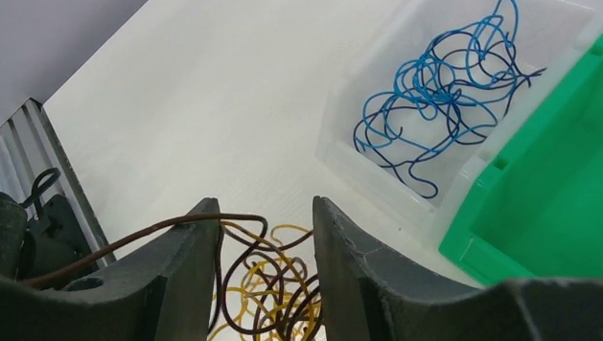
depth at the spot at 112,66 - 54.7 centimeters
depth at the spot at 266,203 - 38.2 centimeters
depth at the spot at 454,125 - 34.0 centimeters
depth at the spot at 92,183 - 47.5 centimeters
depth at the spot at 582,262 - 28.3 centimeters
